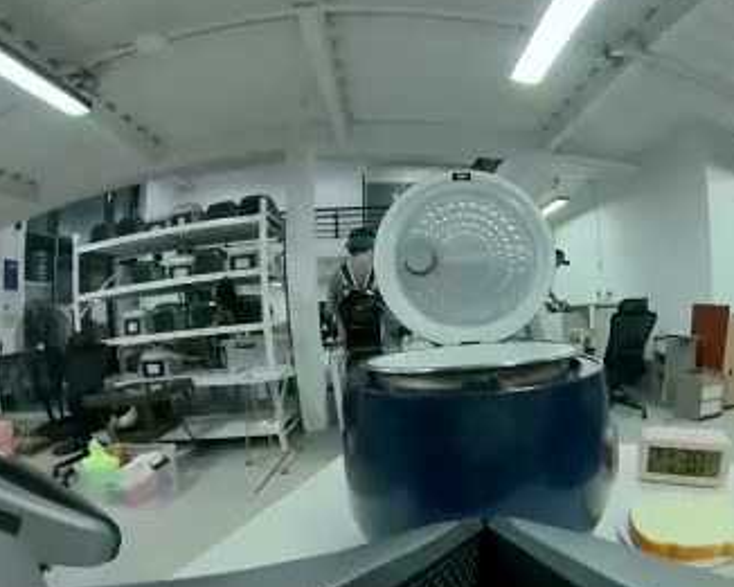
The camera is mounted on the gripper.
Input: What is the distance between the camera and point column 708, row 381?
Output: Estimated at 173.6 centimetres.
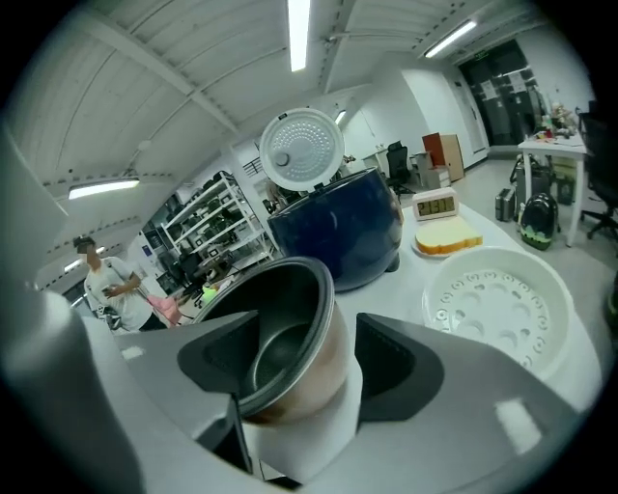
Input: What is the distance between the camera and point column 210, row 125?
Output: Estimated at 197.1 centimetres.
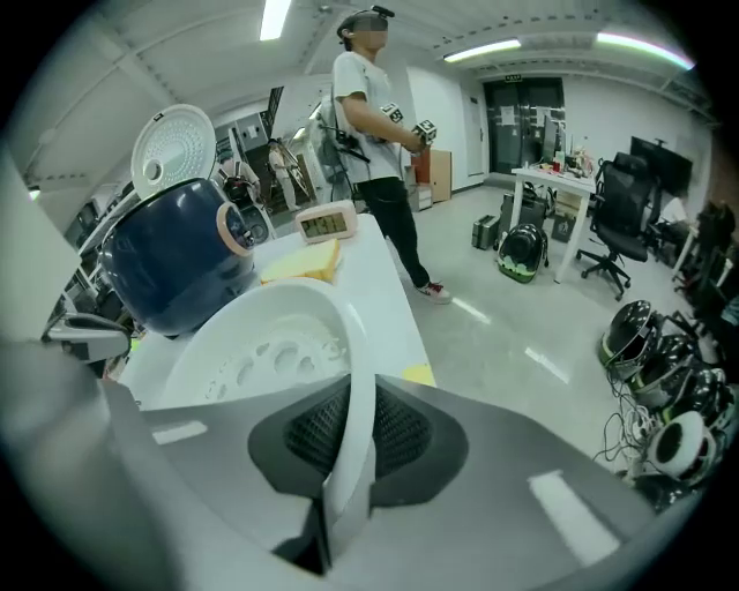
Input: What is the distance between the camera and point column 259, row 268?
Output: Estimated at 36.5 centimetres.
